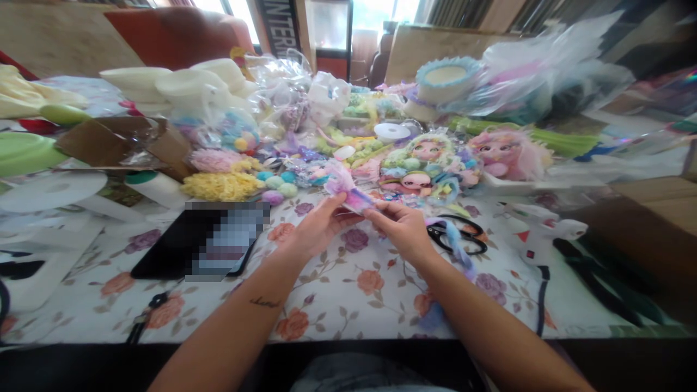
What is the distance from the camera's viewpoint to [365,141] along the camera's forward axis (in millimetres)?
409

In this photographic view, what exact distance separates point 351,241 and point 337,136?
1.121ft

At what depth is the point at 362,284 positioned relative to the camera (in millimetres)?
250

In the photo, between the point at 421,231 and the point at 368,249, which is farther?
the point at 368,249

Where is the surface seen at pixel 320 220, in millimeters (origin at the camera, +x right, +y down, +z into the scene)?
(-41, 41, 224)

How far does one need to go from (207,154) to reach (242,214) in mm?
166

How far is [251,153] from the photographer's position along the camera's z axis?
0.40 meters

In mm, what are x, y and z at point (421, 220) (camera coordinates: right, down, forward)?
(95, 42, 232)

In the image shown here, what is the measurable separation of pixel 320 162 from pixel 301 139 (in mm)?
121

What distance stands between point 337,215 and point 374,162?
0.19 m

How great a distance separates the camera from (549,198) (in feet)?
1.24

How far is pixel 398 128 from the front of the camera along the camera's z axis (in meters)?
0.43

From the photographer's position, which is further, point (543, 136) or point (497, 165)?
point (543, 136)

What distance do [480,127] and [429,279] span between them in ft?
1.54

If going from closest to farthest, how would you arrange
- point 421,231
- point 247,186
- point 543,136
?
point 421,231 < point 247,186 < point 543,136

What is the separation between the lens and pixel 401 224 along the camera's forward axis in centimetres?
22.1

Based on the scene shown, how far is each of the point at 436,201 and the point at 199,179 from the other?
445mm

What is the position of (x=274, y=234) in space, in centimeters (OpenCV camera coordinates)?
(-13.2, 8.3, 29.3)

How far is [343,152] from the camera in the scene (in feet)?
1.34

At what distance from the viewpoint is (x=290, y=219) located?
316 mm

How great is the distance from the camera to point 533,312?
0.24 m

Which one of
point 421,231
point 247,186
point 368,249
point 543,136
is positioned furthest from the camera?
point 543,136
